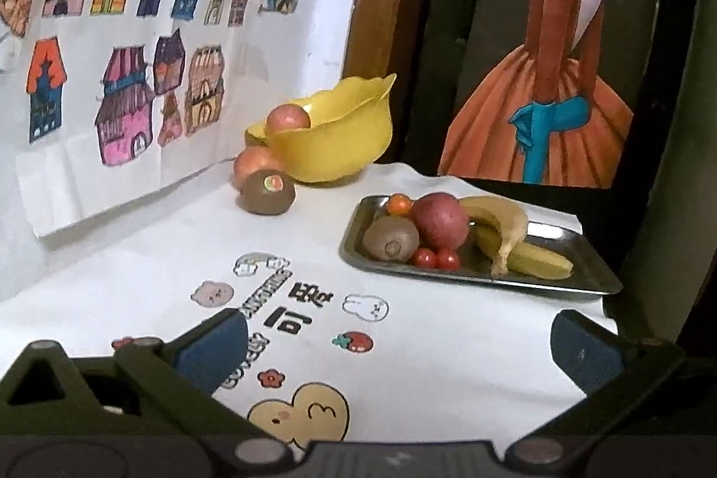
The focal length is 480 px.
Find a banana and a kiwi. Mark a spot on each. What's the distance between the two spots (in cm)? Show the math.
Banana: at (535, 261), depth: about 49.9 cm
Kiwi: at (389, 240), depth: about 46.8 cm
Difference across the image: about 16.0 cm
Depth difference = 49.9 - 46.8 = 3.1 cm
Total distance = sqrt(difference across the image^2 + depth difference^2) = sqrt(16.0^2 + 3.1^2) = 16.3 cm
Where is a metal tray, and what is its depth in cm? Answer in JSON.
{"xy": [592, 278], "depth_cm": 52.0}
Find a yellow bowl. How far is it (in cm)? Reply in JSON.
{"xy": [347, 134], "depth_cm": 60.4}
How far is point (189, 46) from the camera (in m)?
0.472
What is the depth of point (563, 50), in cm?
111.5
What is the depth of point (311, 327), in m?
0.368
